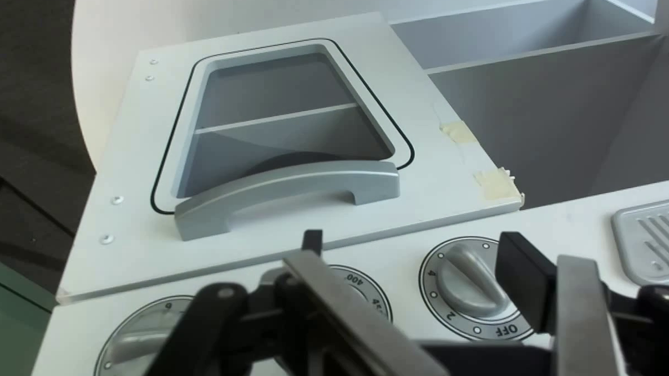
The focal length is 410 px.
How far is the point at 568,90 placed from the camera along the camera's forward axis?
1.288 ft

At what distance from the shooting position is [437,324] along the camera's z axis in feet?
0.582

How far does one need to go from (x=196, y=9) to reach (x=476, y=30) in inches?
12.11

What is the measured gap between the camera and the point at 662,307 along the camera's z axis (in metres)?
0.108

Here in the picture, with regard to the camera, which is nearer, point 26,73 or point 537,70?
point 537,70

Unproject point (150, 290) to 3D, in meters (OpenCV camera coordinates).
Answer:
(-0.091, 0.051, 0.202)

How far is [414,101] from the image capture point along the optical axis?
301 millimetres

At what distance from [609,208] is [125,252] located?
0.260m

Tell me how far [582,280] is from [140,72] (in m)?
0.382

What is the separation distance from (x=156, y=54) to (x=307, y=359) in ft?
1.224

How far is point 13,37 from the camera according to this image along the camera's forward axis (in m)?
1.063

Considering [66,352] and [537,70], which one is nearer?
[66,352]

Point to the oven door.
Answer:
(298, 228)

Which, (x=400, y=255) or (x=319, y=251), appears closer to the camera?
(x=319, y=251)

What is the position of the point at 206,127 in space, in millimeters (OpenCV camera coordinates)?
(-105, -49, 333)

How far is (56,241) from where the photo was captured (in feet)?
5.032

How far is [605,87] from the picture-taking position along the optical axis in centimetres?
40.0

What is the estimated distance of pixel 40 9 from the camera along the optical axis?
1.031m
